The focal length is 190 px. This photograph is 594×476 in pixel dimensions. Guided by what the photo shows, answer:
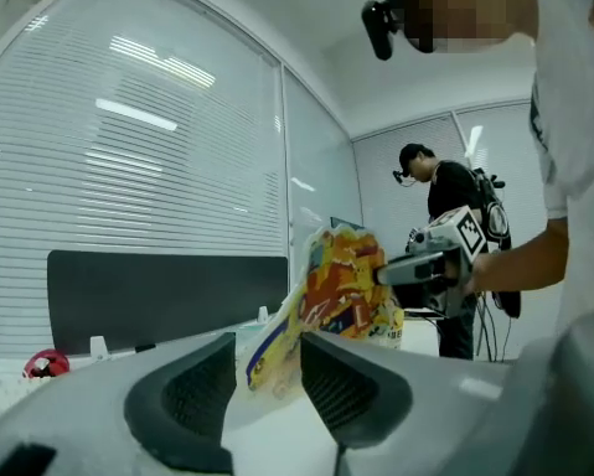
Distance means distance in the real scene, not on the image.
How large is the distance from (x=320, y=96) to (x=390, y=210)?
4.294ft

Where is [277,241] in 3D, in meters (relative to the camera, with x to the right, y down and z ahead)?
(-0.091, 0.014, 0.857)

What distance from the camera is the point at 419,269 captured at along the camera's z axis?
232 millimetres

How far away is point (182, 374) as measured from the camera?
5.5cm

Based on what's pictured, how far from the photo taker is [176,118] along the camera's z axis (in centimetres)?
49.6

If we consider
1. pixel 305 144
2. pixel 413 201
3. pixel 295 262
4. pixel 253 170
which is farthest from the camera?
pixel 413 201

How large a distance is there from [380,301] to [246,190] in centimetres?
64.3

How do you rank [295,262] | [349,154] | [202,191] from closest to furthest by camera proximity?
[202,191]
[295,262]
[349,154]

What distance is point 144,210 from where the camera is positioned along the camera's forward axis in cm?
40.9

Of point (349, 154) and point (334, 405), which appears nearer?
point (334, 405)

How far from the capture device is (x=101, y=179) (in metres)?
0.31

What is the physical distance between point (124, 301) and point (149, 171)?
36.7cm

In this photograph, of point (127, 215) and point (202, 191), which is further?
point (202, 191)

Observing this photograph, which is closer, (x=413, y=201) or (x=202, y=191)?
(x=202, y=191)

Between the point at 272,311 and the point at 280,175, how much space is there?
65.8 cm

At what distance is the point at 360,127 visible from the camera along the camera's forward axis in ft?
6.66

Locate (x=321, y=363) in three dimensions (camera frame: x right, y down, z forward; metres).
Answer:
(0.015, 0.067, 0.089)

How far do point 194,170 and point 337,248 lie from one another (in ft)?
1.88

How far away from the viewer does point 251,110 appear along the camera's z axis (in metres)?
0.80

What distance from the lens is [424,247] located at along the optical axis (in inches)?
11.10

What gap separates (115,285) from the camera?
0.30 m

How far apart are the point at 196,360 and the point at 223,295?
1.767 feet

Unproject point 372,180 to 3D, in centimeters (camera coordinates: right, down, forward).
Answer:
(82.9, -62.3, 196.2)
